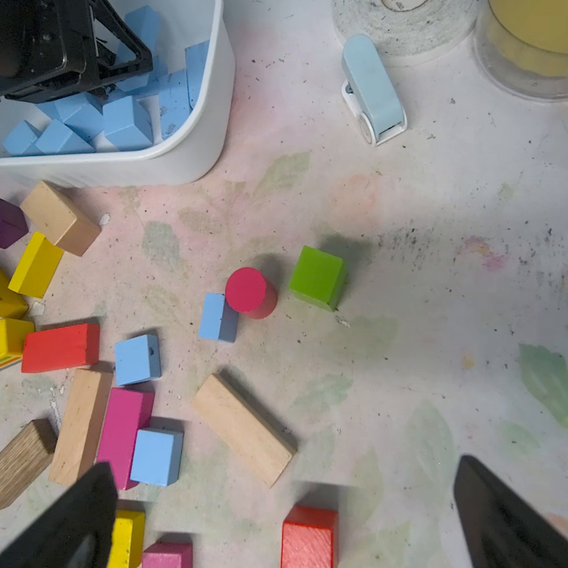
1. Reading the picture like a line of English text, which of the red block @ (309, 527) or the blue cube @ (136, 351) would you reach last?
the red block
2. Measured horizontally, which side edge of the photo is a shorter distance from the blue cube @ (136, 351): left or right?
left
